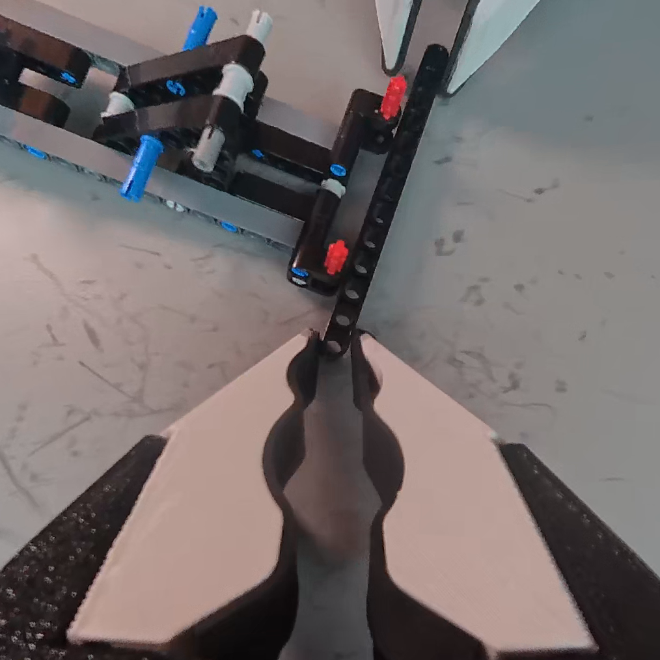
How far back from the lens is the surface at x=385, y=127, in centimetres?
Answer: 16.0cm.
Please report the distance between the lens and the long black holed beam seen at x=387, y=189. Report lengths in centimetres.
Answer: 15.8cm.
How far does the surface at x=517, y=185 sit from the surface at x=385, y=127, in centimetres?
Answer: 4.5cm.
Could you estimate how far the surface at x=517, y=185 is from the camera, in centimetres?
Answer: 16.8cm.
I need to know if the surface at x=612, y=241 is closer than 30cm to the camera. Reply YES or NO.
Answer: YES.
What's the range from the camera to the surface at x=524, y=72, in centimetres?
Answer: 17.8cm.
